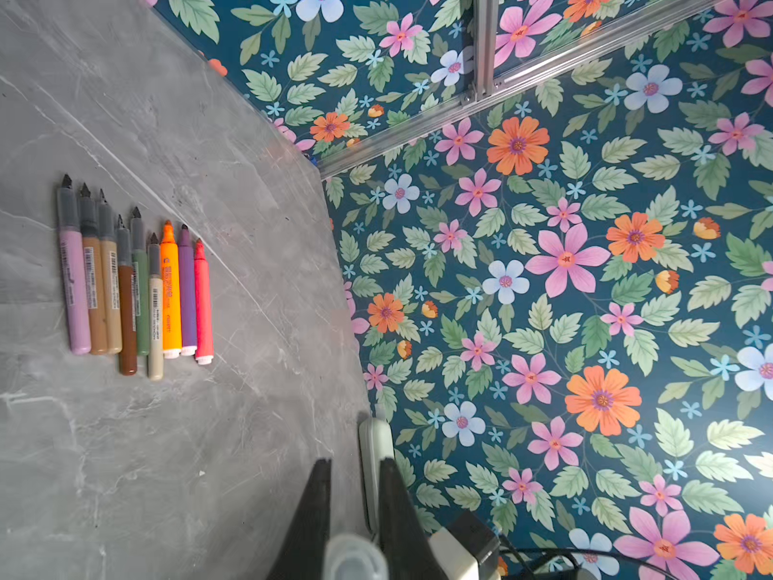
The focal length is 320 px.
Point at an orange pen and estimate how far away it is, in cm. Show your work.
Location: (172, 341)
Opposite edges: (167, 221), (173, 358)
Size in pixels = √((173 − 167)² + (358 − 221)²) = 137 px
Actual size ≈ 12.2 cm
Depth = focal length × actual size / size in pixels = 320 × 12.2 / 137 = 28.5 cm
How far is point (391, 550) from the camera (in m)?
0.065
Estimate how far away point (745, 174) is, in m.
0.558
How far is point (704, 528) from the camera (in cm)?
55.1
